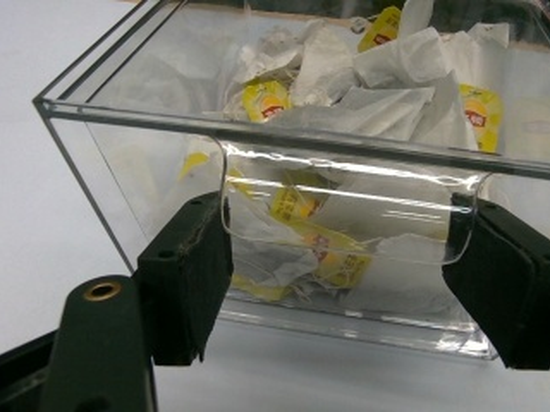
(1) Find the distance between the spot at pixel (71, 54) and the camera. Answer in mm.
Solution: About 330 millimetres.
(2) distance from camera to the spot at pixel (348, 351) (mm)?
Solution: About 163 millimetres.
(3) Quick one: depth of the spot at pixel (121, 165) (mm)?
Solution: About 112 millimetres.
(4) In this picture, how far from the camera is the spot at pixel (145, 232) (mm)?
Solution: About 118 millimetres.
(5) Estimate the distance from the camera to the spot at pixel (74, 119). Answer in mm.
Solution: About 94 millimetres.
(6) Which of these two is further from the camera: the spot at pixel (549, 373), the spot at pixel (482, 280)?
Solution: The spot at pixel (549, 373).
